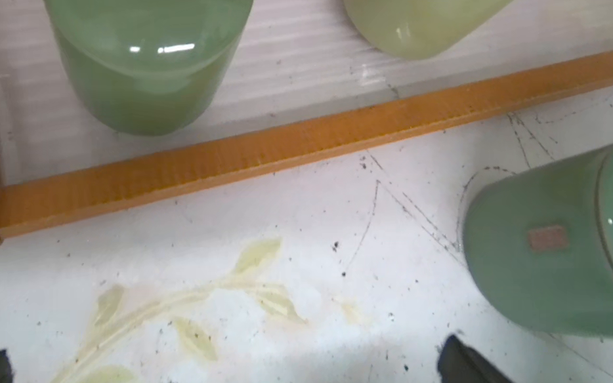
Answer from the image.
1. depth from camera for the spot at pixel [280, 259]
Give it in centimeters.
Around 23.4 cm.
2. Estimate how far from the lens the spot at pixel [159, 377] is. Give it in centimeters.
It's roughly 20.4 cm from the lens.
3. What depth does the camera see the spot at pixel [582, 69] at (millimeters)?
I'd say 302 mm.
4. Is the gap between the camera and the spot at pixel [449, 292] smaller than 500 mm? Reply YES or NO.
YES
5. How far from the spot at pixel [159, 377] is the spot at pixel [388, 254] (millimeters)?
Approximately 131 mm.
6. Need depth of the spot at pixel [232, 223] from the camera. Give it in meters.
Depth: 0.228 m.
